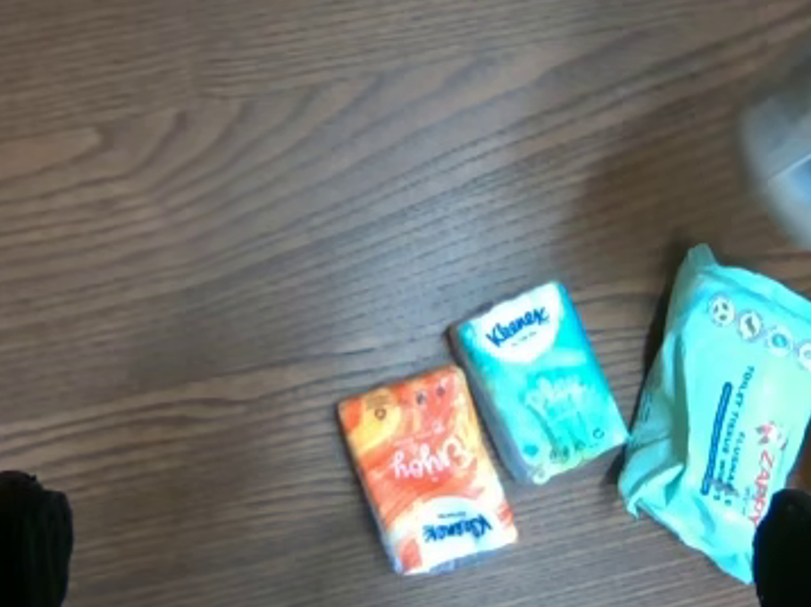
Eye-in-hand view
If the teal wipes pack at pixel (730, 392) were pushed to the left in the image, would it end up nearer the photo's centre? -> Yes.
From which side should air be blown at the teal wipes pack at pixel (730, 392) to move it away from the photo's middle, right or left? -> Left.
